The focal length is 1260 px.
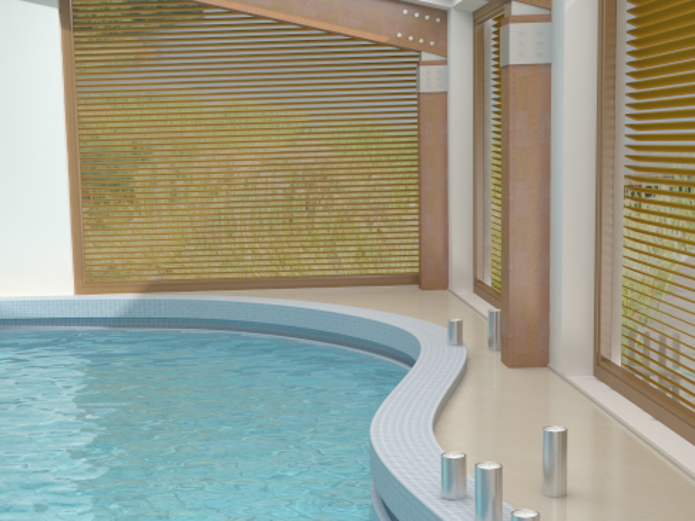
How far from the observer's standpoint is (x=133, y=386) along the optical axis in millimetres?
10305

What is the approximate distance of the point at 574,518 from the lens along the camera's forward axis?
5.69 m

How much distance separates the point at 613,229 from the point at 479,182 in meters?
5.00

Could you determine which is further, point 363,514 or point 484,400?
point 484,400

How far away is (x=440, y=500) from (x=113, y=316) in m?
8.44

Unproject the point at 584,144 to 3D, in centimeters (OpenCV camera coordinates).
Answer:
(162, -79, 895)

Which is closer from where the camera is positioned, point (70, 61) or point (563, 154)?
point (563, 154)

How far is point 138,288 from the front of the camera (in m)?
14.6

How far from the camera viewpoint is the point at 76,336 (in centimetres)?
1312

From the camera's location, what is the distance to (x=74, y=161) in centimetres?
1446

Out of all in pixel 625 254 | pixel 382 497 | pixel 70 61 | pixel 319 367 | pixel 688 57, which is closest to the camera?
pixel 382 497

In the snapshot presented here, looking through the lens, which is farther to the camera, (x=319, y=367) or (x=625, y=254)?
(x=625, y=254)

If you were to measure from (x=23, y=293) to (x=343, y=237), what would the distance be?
8119 millimetres

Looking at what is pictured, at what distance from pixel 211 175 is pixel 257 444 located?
15.5 m

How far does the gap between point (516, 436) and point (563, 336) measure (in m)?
1.92

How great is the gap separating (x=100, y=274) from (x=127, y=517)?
18.4 metres

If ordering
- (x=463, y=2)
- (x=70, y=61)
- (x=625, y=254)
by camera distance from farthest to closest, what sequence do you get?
1. (x=625, y=254)
2. (x=70, y=61)
3. (x=463, y=2)

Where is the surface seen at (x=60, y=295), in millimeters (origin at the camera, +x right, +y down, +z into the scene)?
(-3325, 399, 14429)

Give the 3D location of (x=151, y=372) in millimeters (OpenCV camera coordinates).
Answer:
(-1716, 979, 10948)

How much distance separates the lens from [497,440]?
7.18 metres

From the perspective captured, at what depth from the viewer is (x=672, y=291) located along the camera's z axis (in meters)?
18.2

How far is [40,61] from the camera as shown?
14177 mm

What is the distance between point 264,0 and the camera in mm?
13976
